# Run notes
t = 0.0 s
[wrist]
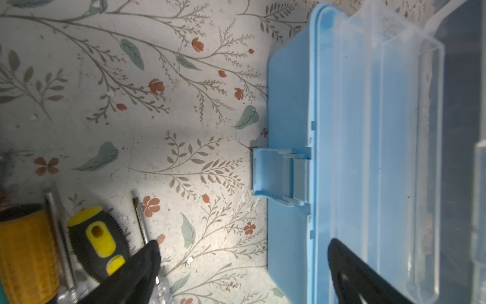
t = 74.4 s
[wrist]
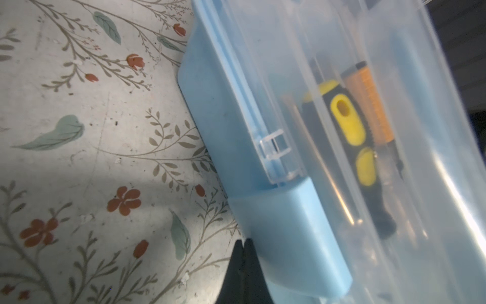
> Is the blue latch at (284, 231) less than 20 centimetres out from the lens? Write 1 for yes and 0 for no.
1
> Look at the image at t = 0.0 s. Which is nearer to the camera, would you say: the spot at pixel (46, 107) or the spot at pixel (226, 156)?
The spot at pixel (46, 107)
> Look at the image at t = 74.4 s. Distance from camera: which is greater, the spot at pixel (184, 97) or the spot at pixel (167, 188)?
The spot at pixel (184, 97)
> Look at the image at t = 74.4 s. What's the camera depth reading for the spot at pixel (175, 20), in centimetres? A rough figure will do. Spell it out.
Fifteen centimetres
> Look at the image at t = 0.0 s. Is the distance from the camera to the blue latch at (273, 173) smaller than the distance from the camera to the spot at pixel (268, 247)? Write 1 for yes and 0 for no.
1
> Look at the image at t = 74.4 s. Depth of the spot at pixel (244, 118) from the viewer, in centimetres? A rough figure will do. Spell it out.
Eight centimetres
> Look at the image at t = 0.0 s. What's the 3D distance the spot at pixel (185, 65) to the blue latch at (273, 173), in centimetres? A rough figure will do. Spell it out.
Twelve centimetres
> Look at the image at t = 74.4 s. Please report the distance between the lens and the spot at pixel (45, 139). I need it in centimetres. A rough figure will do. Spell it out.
Nine centimetres
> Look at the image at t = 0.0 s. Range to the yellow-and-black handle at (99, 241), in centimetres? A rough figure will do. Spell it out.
Eleven centimetres
